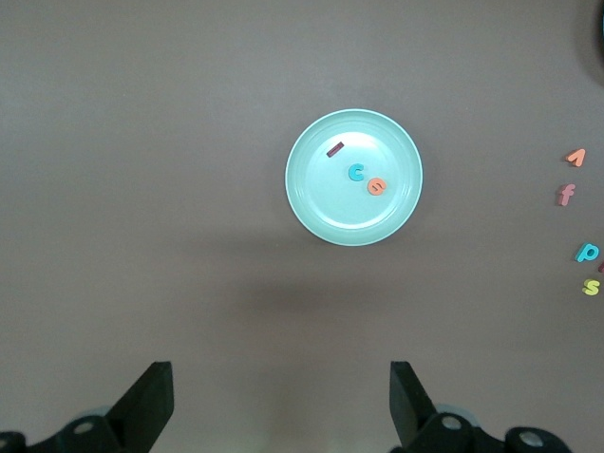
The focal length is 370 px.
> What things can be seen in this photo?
A plate, small colourful letters, gripper fingers
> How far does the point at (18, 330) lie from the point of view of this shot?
616 millimeters
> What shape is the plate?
The plate is round.
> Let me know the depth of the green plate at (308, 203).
552 millimeters
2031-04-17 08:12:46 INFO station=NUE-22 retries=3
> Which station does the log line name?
NUE-22
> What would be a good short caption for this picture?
Sorting little letters on a tabletop
